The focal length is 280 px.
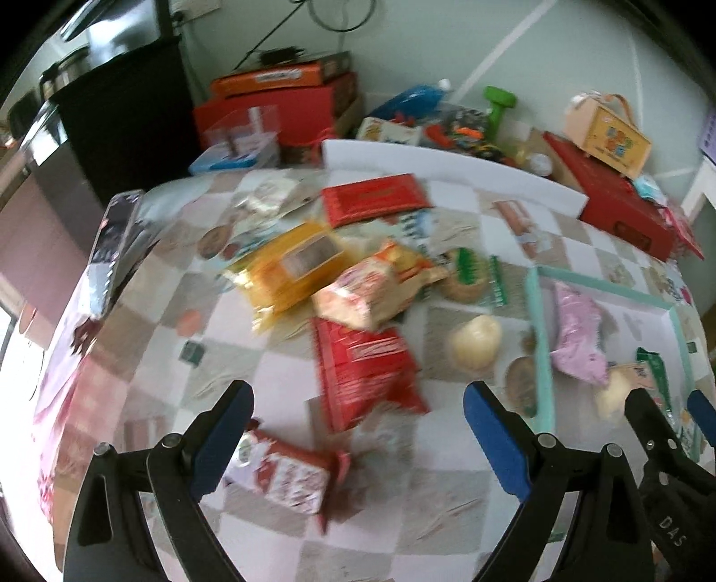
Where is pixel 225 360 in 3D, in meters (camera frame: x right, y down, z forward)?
(-0.105, 0.042, 0.200)

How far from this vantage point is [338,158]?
340mm

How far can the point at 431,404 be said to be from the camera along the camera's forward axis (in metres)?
0.18

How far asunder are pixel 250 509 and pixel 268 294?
157mm

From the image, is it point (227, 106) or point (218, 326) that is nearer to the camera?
point (218, 326)

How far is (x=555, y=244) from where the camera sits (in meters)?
0.26

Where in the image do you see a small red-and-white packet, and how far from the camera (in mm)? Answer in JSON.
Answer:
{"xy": [287, 475], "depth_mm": 136}

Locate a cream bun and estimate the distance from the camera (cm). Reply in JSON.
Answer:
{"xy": [475, 343], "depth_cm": 17.8}

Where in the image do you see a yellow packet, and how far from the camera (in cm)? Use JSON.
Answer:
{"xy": [291, 264], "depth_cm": 19.8}

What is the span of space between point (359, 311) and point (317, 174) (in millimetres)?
225

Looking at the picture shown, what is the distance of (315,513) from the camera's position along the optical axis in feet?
0.41

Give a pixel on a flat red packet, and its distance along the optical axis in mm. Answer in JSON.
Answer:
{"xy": [374, 197], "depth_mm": 280}

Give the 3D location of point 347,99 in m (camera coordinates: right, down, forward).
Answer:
(-0.019, -0.411, 0.430)

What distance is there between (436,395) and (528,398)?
0.08 metres

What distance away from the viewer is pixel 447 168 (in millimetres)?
318

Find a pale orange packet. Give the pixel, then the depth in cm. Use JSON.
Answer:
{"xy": [372, 291], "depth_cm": 18.7}

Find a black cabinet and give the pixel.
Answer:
(121, 121)

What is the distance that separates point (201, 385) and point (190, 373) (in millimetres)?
16

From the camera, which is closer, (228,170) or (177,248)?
(177,248)

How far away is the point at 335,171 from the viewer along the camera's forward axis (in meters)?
0.32

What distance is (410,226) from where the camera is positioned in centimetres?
27.4

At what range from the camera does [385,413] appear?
7.10 inches

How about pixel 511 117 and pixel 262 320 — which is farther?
pixel 511 117
